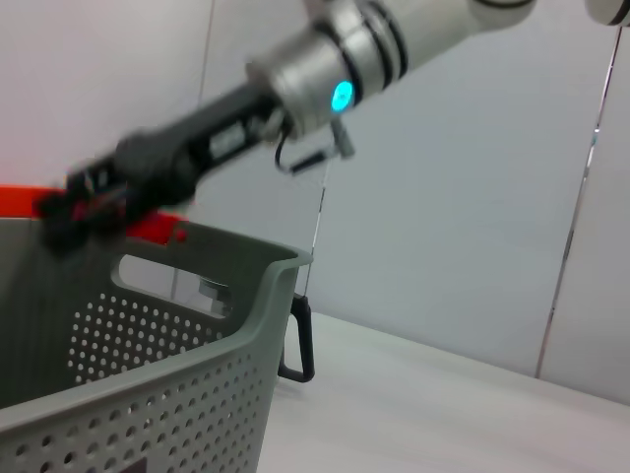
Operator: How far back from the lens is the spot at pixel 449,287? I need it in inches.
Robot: 36.8 in
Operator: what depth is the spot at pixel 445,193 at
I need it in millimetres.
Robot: 930 mm
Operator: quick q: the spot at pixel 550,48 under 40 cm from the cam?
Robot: No
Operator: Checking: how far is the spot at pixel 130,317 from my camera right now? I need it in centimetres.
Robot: 46.5 cm
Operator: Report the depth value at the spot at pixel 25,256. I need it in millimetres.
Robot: 470 mm
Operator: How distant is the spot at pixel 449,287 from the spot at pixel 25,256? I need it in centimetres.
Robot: 64.3 cm
